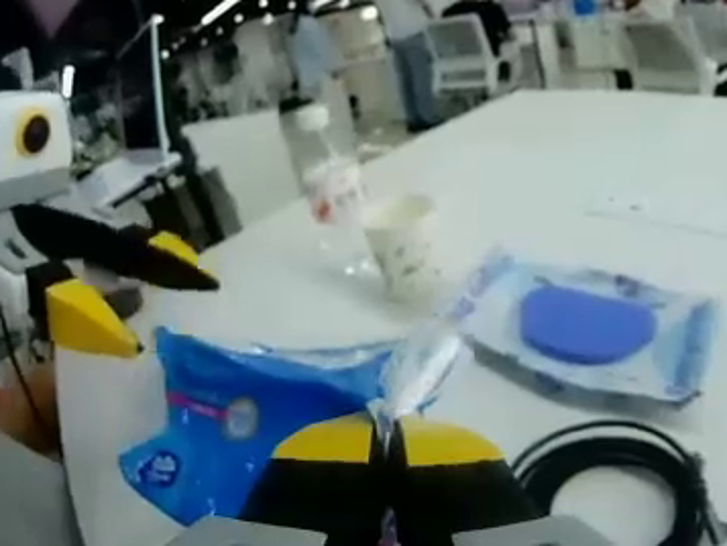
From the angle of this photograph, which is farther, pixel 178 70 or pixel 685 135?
pixel 178 70

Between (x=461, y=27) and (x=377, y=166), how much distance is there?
2.139 meters

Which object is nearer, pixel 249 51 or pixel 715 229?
pixel 715 229

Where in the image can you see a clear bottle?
[330, 188]

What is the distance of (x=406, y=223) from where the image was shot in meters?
0.380

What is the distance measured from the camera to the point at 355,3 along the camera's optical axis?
4517 mm

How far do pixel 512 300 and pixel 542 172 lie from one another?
29.4cm

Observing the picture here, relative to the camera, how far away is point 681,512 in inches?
5.70

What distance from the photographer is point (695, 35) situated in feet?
4.276

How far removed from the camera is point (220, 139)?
199.0 centimetres

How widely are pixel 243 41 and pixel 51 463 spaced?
207.59 inches

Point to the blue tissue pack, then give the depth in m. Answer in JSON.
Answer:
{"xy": [237, 410], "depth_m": 0.158}

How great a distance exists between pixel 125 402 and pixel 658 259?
0.516 metres

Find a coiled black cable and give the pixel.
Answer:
(624, 481)

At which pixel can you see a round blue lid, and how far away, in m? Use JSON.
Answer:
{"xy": [591, 329], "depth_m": 0.274}

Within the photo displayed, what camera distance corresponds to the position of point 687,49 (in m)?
1.364

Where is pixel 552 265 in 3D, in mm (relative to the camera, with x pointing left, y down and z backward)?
(-170, -4, -364)

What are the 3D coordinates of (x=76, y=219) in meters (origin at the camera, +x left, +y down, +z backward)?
(0.160, -0.025, -0.201)

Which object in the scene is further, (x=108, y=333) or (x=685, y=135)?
(x=685, y=135)

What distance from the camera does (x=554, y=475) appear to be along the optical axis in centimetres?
19.9

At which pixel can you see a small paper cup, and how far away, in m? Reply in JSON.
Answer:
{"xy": [404, 241], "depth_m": 0.354}

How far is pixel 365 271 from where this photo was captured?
0.457 metres
